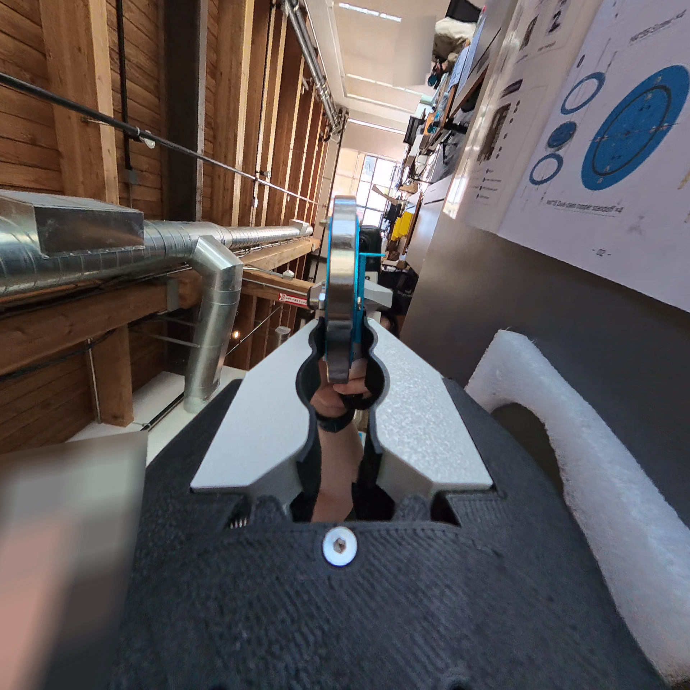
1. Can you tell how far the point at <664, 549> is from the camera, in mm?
64 mm
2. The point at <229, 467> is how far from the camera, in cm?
6.7 cm
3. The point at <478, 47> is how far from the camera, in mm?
2273 mm
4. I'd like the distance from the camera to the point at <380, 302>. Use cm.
21.4 cm
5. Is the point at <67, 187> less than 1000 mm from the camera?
no
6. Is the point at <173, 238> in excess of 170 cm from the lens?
yes
